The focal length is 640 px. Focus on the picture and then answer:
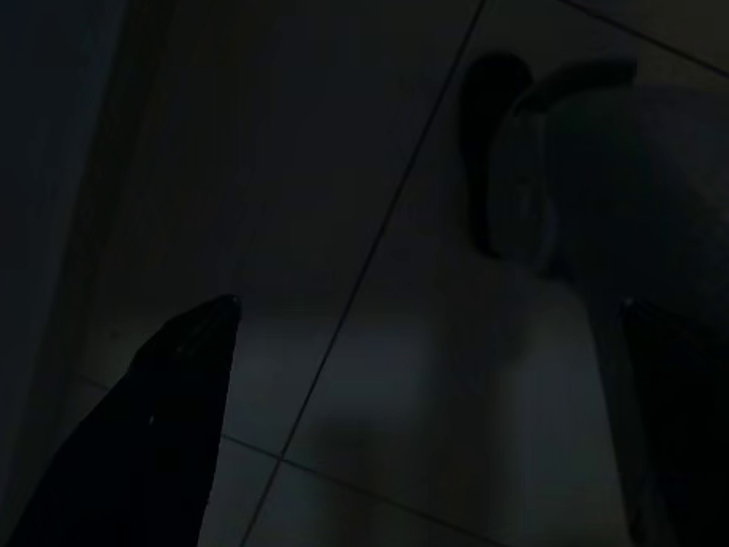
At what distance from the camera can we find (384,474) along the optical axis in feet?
2.299

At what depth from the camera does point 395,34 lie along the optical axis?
0.534m

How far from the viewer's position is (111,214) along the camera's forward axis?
0.589 metres

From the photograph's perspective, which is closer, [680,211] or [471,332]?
[680,211]

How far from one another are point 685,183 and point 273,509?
2.232 feet

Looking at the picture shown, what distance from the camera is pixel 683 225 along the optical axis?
0.129 m

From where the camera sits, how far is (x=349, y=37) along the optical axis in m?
0.538

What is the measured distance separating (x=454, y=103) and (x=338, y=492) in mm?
437

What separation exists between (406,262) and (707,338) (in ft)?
1.695

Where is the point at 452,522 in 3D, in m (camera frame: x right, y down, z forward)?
(0.100, 0.282, 0.727)

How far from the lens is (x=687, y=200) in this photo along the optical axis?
13.3cm

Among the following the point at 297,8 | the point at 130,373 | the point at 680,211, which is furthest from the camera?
the point at 297,8

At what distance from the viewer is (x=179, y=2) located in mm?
523

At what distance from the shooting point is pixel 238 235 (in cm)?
60.7

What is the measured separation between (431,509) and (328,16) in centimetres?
52.9

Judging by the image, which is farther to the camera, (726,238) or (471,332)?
(471,332)

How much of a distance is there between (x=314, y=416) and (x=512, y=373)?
0.689ft

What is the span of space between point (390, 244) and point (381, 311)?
0.069 meters

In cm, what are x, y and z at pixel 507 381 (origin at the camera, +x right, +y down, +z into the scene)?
(14.6, 11.0, 64.5)

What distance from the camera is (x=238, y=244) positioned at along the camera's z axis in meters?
0.610

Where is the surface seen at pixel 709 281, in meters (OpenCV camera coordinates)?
(0.066, 0.002, 0.118)

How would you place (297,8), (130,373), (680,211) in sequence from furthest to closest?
(297,8), (680,211), (130,373)

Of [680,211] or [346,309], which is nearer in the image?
[680,211]
